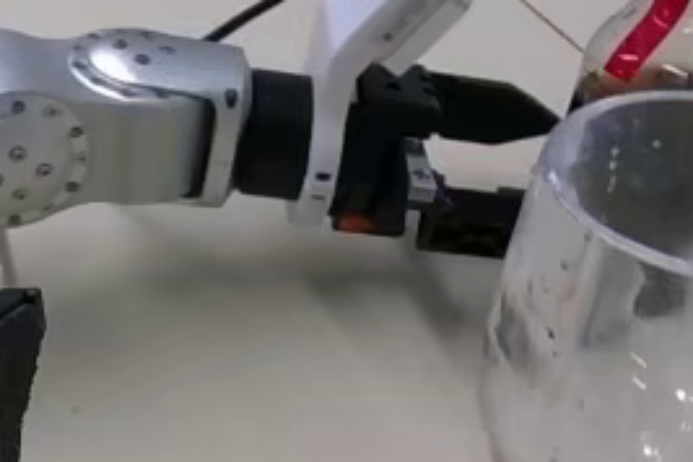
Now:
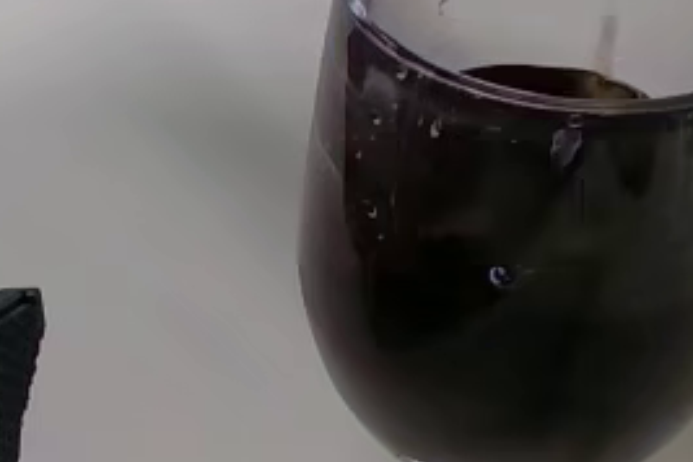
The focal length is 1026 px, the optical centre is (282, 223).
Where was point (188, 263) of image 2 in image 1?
[341, 374]
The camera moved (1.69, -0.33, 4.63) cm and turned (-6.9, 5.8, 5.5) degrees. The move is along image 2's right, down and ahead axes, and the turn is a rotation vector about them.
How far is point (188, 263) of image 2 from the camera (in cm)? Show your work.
In image 1: (341, 374)
Lens distortion: small
Without the rotation = (341, 374) rotated by (6.9, -5.8, -5.5) degrees = (245, 248)
Disparity in x = 245 - 188 = 57 px
Pixels from centre = 245 - 282 = -37 px
Depth = (focal length × move right - pixels from centre × move ahead) / disparity = (1026 × 1.69 - (-37) × 4.63) / 57 = (1733.94 - (-171.31)) / 57 = 1905.25 / 57 = 33.4 cm
